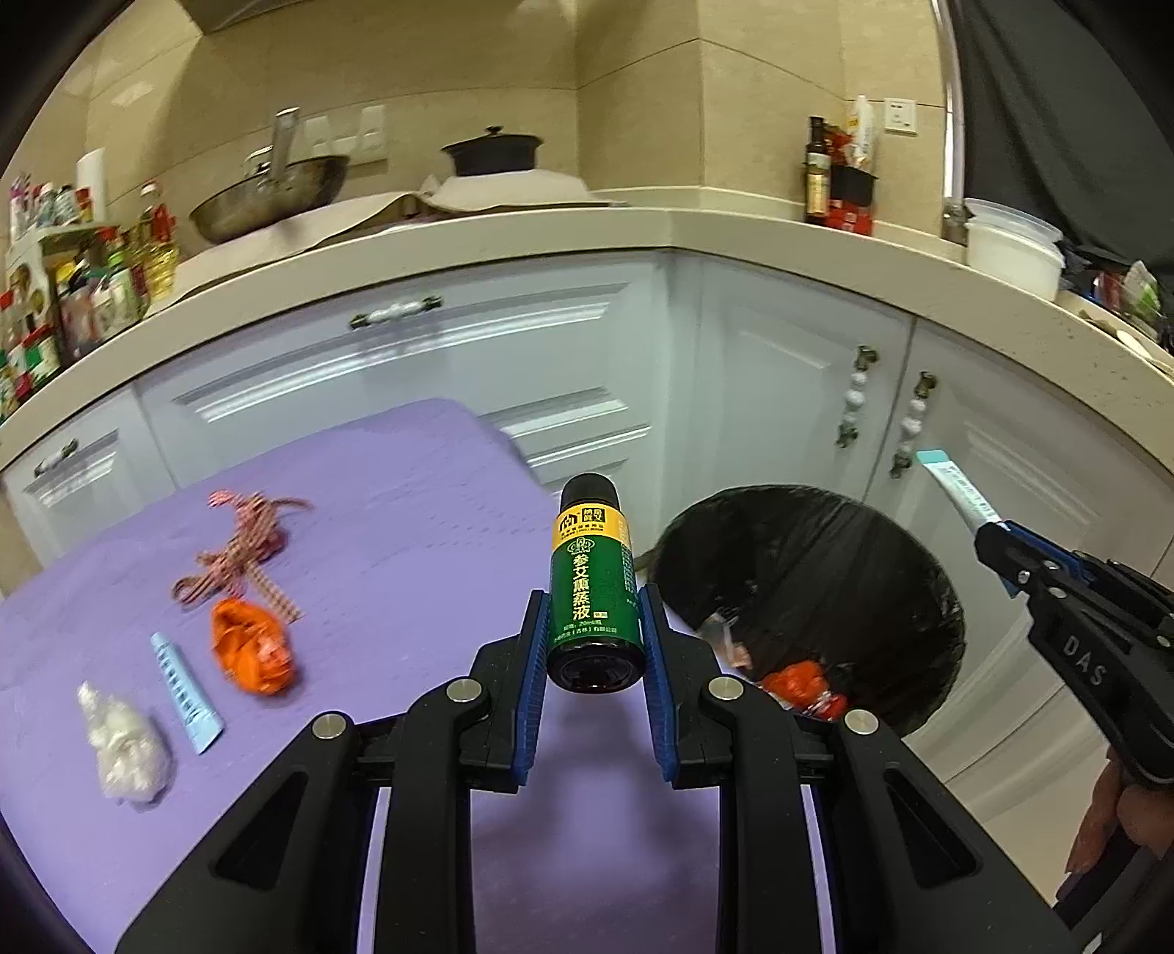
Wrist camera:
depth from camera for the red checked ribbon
Around 22.2cm

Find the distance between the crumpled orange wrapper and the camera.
Around 15.9cm

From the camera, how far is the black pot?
Around 61.6cm

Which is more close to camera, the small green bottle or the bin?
The small green bottle

